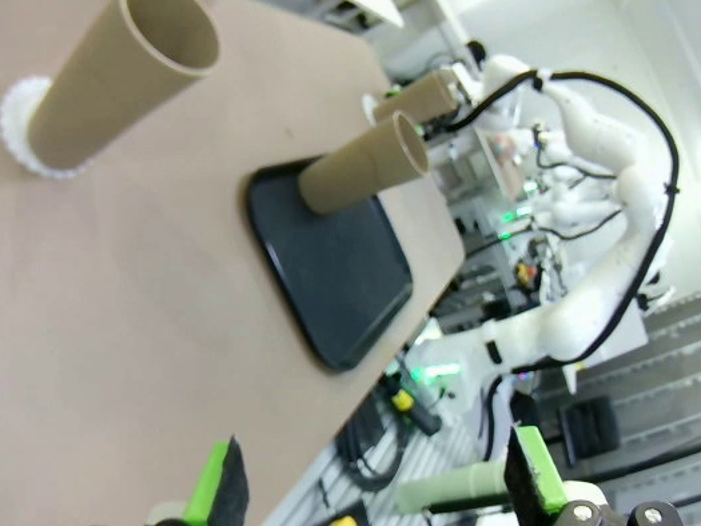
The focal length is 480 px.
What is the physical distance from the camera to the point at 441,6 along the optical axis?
299.4cm

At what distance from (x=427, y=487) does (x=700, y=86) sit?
4444mm

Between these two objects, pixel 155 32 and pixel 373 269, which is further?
pixel 373 269

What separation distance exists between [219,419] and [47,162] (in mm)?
261

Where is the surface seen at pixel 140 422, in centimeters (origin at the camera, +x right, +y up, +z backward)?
(-16.0, -12.1, -33.4)

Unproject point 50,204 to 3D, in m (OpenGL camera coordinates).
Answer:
(-0.232, 0.047, -0.326)

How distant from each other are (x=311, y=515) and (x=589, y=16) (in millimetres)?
5135

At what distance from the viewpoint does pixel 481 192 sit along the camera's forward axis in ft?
8.562

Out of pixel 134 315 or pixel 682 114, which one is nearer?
pixel 134 315

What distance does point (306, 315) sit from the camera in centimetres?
55.8

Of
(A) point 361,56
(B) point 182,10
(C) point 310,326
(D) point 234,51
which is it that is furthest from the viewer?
(A) point 361,56

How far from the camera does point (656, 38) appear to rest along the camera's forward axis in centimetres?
373.6

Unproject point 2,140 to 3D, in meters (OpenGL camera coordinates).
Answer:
(-0.267, 0.097, -0.299)

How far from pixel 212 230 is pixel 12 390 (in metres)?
0.260

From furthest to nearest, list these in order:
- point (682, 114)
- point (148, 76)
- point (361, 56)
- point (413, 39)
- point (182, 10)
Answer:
point (682, 114), point (413, 39), point (361, 56), point (182, 10), point (148, 76)

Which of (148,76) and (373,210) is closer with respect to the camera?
(148,76)

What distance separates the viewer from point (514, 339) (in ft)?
3.298

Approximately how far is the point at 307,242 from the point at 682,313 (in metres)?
5.409

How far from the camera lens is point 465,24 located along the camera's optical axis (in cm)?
340.9

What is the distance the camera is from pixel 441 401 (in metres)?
1.070

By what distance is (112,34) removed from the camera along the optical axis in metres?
0.243

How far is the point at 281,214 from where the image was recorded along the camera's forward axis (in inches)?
22.88

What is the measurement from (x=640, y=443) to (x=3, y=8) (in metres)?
4.880
